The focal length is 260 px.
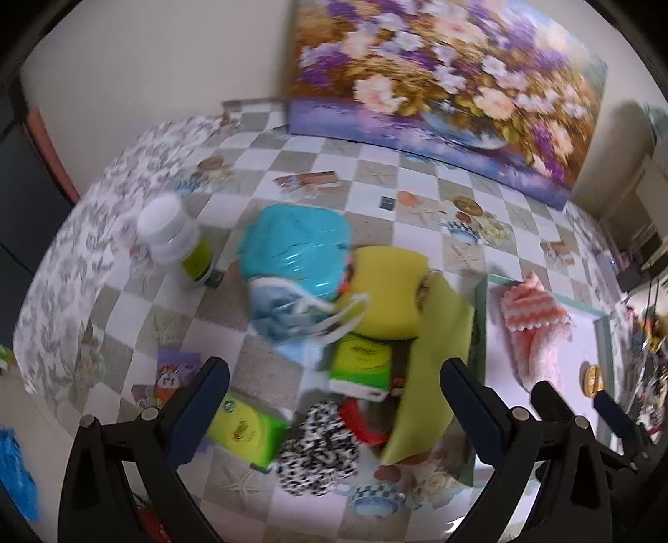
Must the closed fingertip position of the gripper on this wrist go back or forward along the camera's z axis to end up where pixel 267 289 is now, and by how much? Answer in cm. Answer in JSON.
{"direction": "forward", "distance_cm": 4.0}

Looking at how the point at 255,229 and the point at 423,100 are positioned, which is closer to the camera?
the point at 255,229

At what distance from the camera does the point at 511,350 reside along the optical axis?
0.243 meters

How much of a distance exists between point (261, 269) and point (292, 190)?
7.95 inches

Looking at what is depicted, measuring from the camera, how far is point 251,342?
0.245 meters

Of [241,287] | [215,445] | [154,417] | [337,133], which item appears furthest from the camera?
[337,133]

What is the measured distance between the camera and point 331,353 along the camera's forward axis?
0.243 meters

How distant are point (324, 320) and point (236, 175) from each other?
1.007ft

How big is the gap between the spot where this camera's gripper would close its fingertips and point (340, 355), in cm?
7.9

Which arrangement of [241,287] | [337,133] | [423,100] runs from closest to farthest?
[241,287] < [423,100] < [337,133]

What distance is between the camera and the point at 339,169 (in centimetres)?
36.7

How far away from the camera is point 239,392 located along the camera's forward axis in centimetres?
22.0

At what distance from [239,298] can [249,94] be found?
0.483m

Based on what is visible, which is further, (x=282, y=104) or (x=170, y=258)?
(x=282, y=104)

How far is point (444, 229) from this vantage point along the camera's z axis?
1.053 feet

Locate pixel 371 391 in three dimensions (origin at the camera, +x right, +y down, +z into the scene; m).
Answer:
(0.030, 0.081, 0.187)

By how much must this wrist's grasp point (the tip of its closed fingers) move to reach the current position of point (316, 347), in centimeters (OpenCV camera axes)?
(-1.3, 1.4, 7.2)

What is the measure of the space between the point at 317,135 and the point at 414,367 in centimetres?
41.5

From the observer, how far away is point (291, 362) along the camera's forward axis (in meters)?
0.237

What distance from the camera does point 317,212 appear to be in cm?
20.9

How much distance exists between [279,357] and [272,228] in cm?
12.3

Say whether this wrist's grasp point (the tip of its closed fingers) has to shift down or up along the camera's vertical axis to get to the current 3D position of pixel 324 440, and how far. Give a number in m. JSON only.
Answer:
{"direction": "down", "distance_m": 0.094}

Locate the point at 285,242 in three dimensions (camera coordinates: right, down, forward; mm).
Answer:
(-36, -34, 192)

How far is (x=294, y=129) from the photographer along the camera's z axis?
408 mm

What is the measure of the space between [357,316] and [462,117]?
1.295 ft

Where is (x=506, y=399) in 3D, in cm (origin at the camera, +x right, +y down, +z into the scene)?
(19.4, 12.5, 21.7)

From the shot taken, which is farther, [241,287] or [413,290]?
[241,287]
